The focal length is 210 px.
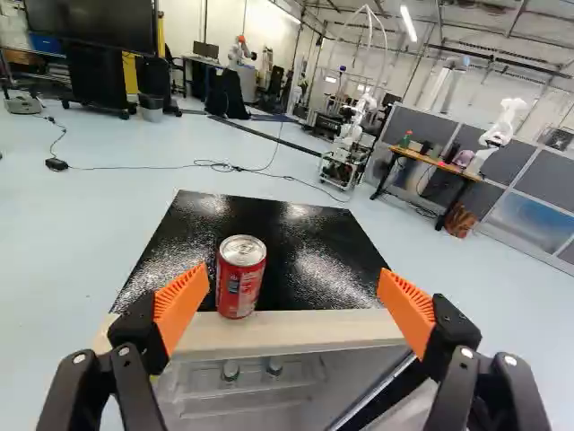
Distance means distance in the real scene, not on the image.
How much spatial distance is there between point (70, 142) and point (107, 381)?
11.015 ft

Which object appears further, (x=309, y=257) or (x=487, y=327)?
(x=487, y=327)

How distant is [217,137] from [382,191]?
9.426 ft

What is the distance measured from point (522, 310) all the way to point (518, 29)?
764.2 cm

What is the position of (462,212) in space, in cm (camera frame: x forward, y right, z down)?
(269.0, 210.2, -16.3)

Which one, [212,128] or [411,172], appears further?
[212,128]

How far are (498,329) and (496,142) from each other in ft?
5.165

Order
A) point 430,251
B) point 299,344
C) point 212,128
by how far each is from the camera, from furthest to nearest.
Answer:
point 212,128
point 430,251
point 299,344

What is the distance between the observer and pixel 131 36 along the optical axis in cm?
257.7

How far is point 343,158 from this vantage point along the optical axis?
2875 mm

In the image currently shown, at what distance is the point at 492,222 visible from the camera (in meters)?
2.902

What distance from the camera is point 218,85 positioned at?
4.816 metres

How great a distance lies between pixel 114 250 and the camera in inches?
50.42

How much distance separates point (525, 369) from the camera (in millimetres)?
93

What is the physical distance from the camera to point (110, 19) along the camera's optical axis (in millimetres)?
2459

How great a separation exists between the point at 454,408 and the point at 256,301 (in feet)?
0.931

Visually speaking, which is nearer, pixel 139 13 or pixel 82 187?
pixel 82 187

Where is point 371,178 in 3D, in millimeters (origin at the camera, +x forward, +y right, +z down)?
(3410, 1209, -745)

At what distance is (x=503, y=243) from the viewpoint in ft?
9.482

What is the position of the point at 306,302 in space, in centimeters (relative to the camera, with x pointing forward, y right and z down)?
(34.8, 1.7, 12.4)

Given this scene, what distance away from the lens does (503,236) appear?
9.432 feet

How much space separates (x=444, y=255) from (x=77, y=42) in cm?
508.5

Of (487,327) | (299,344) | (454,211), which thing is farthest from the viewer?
(454,211)
